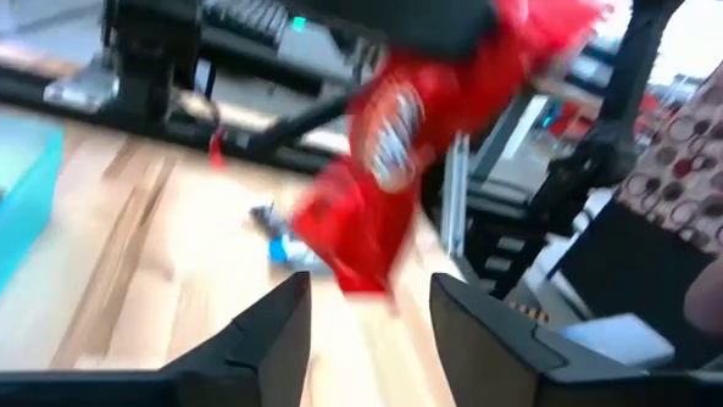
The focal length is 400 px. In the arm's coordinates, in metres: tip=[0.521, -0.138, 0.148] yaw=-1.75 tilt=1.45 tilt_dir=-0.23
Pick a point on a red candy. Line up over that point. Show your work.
Red candy: at (388, 156)
Going straight down, the gripper lands at: (372, 289)
Error right in the image ≈ -0.010 m (as if seen from straight overhead; perspective puts the point's pixel right of the landing spot)
Error up in the image ≈ 0.008 m
Image right, in the arm's axes = (cos(yaw), sin(yaw)) = (cos(-1.75), sin(-1.75)) = (-0.178, -0.984)
Image up, in the arm's axes = (-sin(yaw), cos(yaw)) = (0.984, -0.178)
Move = error right · image right + error up · image up = -0.010 · (-0.178, -0.984) + 0.008 · (0.984, -0.178) = (0.010, 0.008) m
Goal = tip + move = (0.521, -0.138) + (0.010, 0.008) = (0.531, -0.130) m
Length of the move = √(0.010² + 0.008²) = 0.013 m
Lined up before moving (within 0.02 m)? 0.013 < 0.02, so yes
